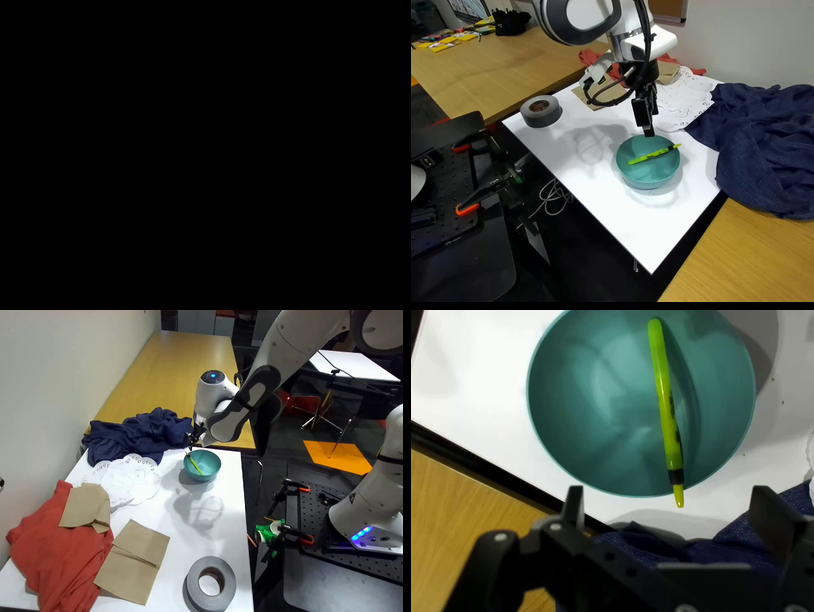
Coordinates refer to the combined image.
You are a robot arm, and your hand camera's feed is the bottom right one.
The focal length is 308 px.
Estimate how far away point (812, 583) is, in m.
0.079
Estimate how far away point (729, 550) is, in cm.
36.3
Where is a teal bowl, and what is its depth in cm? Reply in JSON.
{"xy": [597, 435], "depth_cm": 30.2}
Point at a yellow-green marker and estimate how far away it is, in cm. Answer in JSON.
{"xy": [664, 393], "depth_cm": 24.7}
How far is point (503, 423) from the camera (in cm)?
32.4
